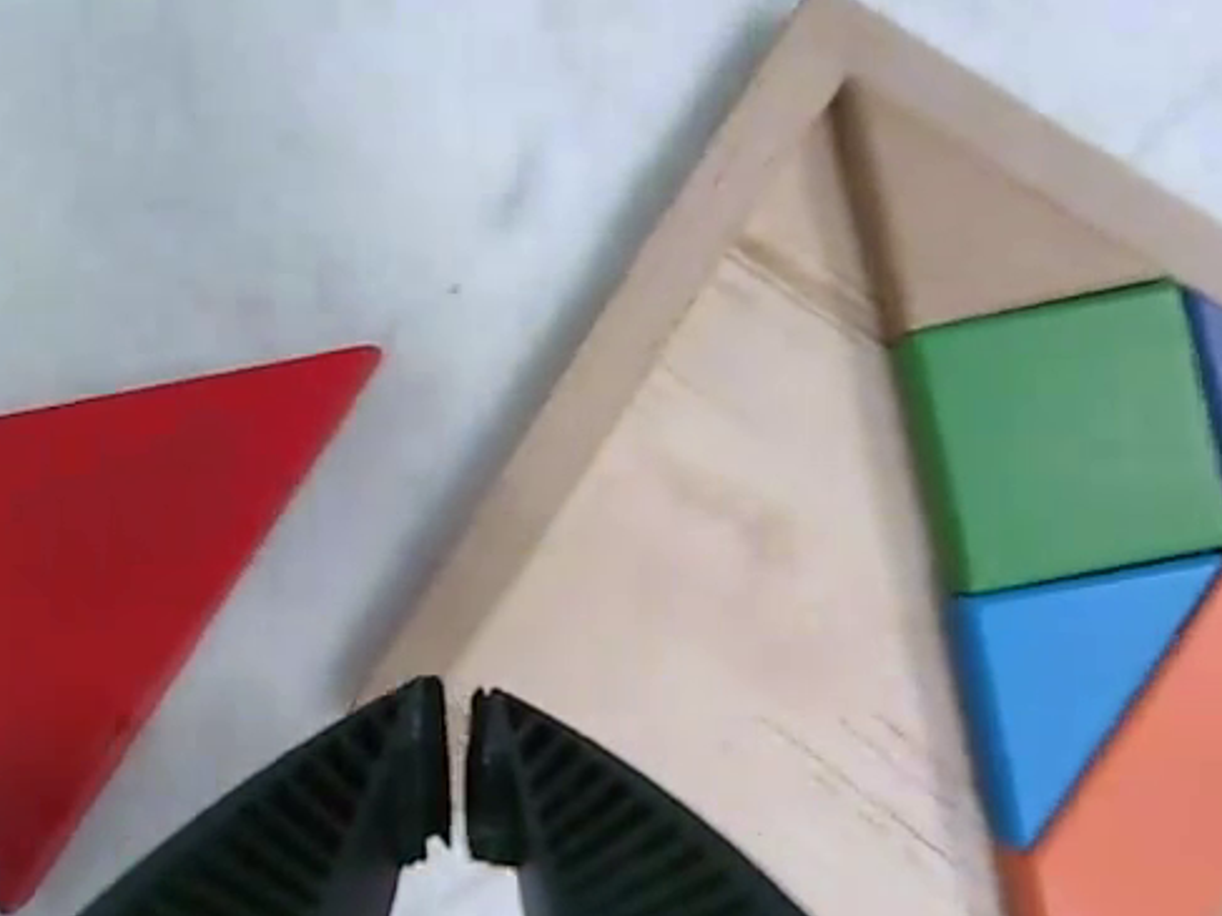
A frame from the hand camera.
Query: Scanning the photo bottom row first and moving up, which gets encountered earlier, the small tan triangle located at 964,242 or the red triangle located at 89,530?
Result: the red triangle
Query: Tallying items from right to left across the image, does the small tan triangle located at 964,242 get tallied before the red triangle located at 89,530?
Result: yes
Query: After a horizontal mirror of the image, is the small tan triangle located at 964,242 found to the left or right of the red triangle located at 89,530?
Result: left
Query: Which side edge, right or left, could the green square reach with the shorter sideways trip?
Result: right
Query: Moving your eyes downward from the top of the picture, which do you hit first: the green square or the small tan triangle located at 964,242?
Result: the small tan triangle
